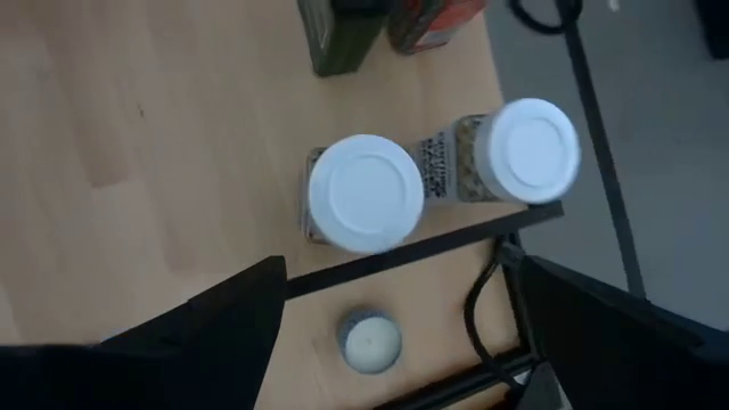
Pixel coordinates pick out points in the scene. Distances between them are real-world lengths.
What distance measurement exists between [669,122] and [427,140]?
1.699 meters

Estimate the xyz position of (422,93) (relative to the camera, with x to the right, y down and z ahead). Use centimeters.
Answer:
(3.9, -8.0, 26.0)

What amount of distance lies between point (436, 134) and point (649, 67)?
1689 mm

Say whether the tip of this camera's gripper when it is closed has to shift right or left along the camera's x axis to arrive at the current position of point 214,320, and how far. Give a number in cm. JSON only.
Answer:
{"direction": "left", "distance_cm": 3.8}

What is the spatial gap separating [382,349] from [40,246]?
1.075 ft

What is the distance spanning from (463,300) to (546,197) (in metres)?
0.288

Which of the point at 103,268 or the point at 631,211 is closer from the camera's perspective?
the point at 103,268

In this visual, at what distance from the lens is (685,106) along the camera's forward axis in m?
1.450

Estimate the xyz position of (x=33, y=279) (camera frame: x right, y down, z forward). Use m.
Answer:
(-0.298, 0.065, 0.326)

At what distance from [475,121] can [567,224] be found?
131.9 cm

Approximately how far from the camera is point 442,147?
19.8 cm

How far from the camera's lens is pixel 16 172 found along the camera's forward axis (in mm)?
325

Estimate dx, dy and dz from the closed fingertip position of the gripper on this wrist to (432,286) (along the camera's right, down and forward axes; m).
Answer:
(0.063, 0.071, 0.305)

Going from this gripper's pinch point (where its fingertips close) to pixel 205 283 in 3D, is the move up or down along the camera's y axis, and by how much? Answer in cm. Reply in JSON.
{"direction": "down", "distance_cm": 5.6}

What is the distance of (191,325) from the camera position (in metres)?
0.064

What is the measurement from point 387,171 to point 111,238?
322 millimetres

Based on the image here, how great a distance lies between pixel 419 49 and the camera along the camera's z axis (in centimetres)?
25.5

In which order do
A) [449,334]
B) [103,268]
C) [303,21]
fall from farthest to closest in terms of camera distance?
[449,334]
[103,268]
[303,21]

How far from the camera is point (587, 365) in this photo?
7.7 centimetres

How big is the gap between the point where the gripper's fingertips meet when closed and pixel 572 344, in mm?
47

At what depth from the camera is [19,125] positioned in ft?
1.072

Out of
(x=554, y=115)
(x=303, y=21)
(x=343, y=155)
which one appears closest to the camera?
(x=343, y=155)

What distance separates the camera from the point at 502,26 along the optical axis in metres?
1.274

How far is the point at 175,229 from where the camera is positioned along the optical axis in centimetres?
35.5

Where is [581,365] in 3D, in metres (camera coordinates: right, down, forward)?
(0.046, 0.034, 0.079)

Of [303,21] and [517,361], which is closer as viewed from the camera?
[303,21]

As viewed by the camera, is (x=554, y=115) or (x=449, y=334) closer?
(x=554, y=115)
